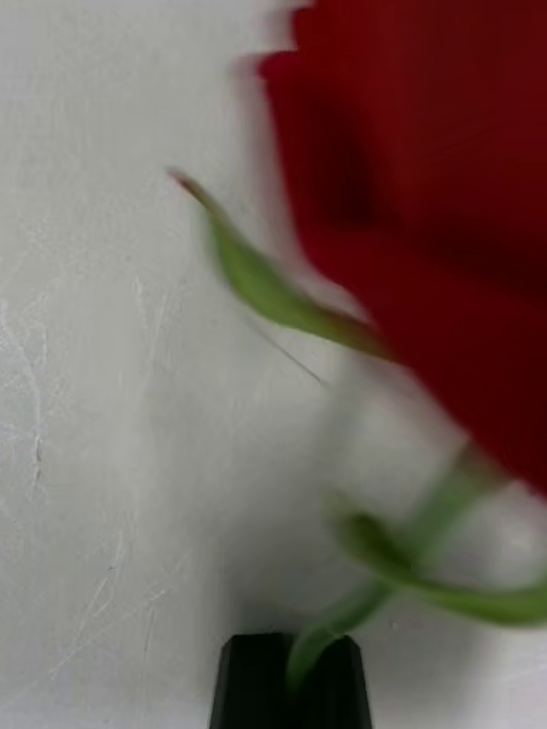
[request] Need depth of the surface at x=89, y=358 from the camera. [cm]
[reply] 9cm
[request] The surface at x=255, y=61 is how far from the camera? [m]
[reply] 0.08m
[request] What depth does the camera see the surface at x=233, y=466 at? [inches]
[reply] 4in
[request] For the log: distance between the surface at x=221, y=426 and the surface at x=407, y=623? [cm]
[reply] 5cm
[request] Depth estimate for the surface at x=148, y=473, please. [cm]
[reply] 9cm
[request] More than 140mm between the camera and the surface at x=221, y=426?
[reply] no
